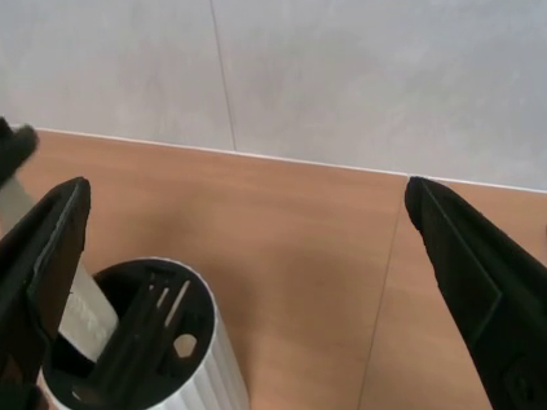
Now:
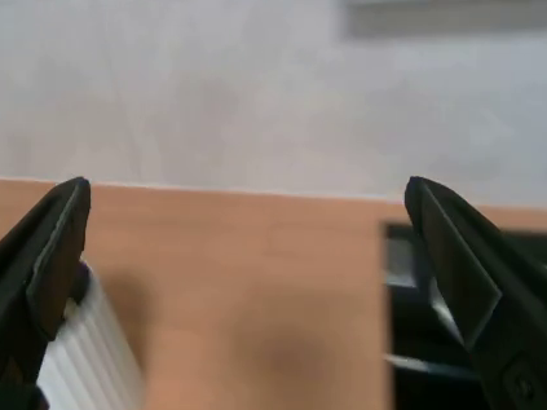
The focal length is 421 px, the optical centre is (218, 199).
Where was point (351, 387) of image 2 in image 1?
out of view
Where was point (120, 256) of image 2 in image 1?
[218, 242]
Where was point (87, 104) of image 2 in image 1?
[180, 58]
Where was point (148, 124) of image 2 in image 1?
[250, 85]
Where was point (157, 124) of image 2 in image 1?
[262, 86]
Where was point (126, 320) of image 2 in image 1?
[229, 324]
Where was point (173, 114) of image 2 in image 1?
[284, 75]
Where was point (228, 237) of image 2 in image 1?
[344, 228]
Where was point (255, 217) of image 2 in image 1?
[377, 205]
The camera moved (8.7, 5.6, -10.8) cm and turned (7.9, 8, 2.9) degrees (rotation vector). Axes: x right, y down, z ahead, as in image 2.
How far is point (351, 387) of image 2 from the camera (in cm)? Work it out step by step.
Match in image 1: out of view, so can't triangulate
Estimated depth ≈ 48.2 cm
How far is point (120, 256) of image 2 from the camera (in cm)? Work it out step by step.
Match in image 1: (218, 242)
Lens distortion: small
Corrected for the turn = (218, 242) rotated by (-7.9, -8, -2.9) degrees = (162, 304)
Shift in y = 304 - 256 = 48 px
Pixels from centre = 304 - 199 = 105 px
Depth = (focal length * move down - pixels from centre * move ahead) / shift = (421 * 5.6 - 105 * (-10.8)) / 48 = (2357.6 - (-1134)) / 48 = 3491.6 / 48 = 72.7 cm
